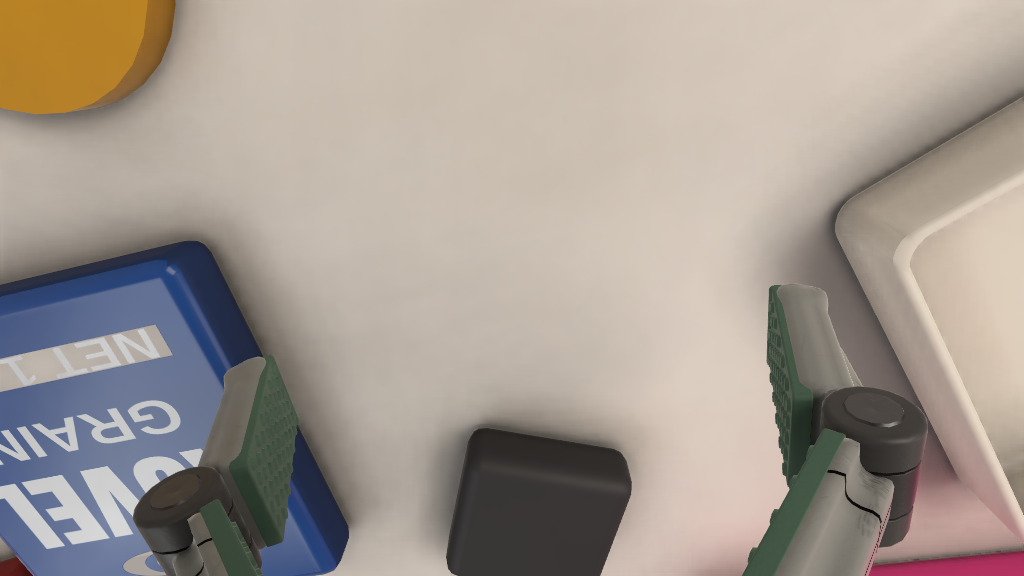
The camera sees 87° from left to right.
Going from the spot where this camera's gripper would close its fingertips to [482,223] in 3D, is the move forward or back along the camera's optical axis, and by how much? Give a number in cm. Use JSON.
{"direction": "forward", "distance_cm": 7.0}

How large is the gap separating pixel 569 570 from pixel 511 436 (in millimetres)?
75

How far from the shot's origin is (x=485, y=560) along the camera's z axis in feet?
0.878

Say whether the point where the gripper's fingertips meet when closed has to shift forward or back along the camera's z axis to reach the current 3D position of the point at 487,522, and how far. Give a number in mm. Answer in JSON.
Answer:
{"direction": "forward", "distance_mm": 100}

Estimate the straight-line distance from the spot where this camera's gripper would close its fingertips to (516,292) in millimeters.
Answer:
85

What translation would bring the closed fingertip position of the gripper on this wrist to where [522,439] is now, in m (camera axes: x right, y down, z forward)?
(0.003, 0.053, 0.105)

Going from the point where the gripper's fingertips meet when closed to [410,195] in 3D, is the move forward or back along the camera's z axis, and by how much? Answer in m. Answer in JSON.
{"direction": "forward", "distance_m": 0.065}

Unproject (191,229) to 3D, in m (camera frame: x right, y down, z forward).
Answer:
(-0.136, -0.025, 0.230)

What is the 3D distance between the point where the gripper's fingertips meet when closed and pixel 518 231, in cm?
8.3

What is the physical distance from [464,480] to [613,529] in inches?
2.97

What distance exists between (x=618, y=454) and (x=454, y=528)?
8.8 centimetres

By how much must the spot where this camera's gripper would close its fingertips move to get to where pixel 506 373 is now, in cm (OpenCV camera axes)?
(-0.4, 2.1, 10.1)

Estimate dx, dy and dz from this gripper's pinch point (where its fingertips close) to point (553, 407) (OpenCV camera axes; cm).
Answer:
(1.8, 3.9, 10.8)

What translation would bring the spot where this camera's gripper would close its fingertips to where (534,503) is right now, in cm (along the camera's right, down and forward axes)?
(0.9, 8.0, 9.4)

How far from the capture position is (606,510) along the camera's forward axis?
0.829 ft

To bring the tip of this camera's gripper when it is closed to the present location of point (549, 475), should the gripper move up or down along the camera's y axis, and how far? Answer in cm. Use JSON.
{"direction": "down", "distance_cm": 6.6}

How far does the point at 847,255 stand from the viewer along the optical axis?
0.728 ft

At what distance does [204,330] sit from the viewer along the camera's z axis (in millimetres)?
218

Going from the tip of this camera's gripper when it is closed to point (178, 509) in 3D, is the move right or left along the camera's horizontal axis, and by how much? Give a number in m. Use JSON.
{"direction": "left", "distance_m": 0.065}

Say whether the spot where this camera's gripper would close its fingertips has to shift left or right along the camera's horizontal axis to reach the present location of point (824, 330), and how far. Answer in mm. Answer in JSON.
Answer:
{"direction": "right", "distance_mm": 69}
